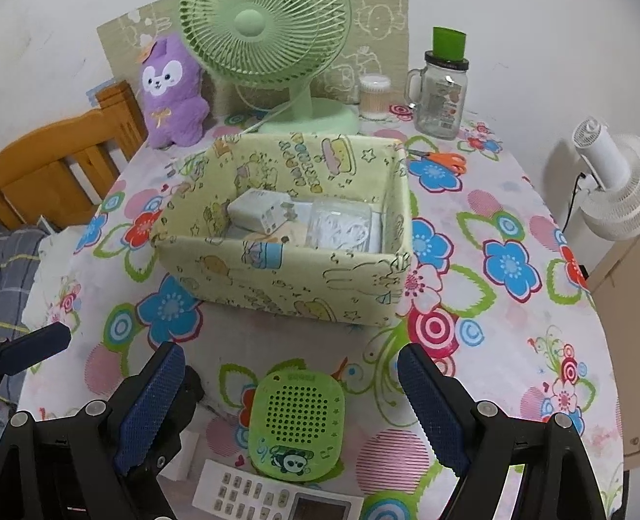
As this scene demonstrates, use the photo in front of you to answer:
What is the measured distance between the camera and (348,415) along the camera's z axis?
21.5 centimetres

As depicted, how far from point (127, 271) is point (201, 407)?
0.201 meters

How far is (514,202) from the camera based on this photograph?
0.354 metres

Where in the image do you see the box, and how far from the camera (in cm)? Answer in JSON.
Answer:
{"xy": [293, 282], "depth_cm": 21.5}

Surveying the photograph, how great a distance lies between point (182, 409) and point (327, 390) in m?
0.139

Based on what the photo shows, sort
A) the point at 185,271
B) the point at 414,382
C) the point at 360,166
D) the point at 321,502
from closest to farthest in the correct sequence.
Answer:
the point at 414,382 → the point at 321,502 → the point at 185,271 → the point at 360,166

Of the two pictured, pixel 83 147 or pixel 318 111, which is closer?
pixel 318 111

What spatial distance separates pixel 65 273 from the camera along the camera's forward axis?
1.043 ft

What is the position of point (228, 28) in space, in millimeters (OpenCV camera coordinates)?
(-95, -265, 253)

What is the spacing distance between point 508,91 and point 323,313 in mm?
637

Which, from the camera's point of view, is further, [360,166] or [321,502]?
[360,166]

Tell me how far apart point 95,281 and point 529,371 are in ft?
1.651

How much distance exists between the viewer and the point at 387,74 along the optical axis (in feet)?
1.611

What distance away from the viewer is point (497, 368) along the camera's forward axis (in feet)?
0.740

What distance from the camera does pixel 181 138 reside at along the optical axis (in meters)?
0.469

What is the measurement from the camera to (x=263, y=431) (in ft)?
0.663

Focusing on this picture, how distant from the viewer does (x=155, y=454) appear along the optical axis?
7.5 cm

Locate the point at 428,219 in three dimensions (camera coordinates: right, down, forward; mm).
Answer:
(129, -48, 338)
